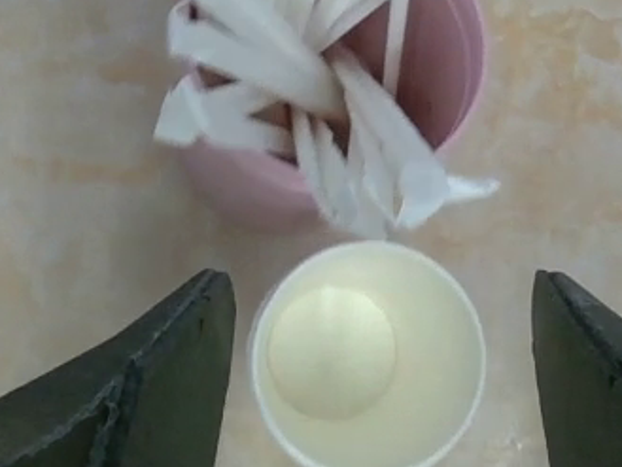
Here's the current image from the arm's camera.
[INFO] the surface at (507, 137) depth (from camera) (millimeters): 445
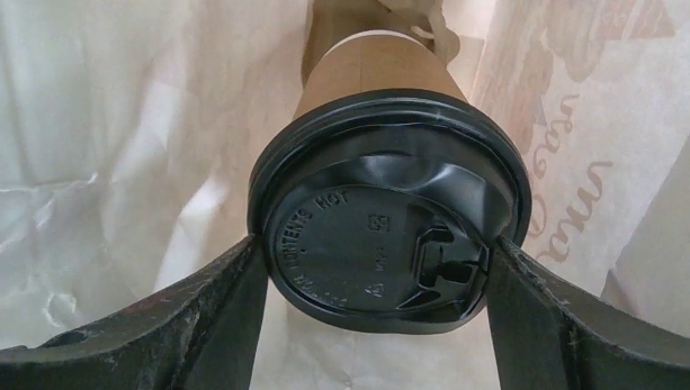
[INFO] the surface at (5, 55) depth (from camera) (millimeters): 248
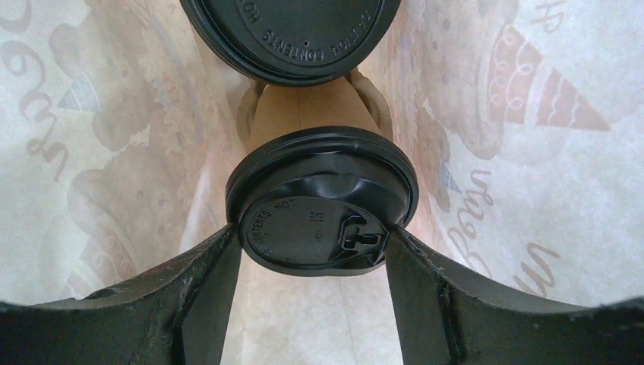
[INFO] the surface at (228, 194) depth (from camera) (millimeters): 135
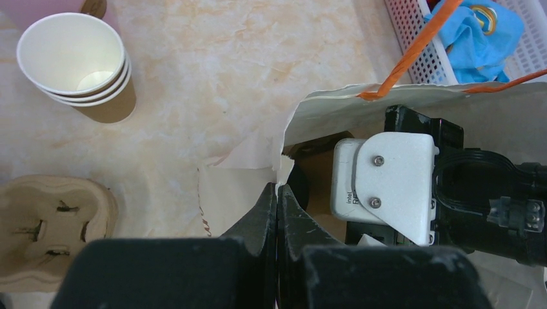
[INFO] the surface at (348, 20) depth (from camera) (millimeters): 516
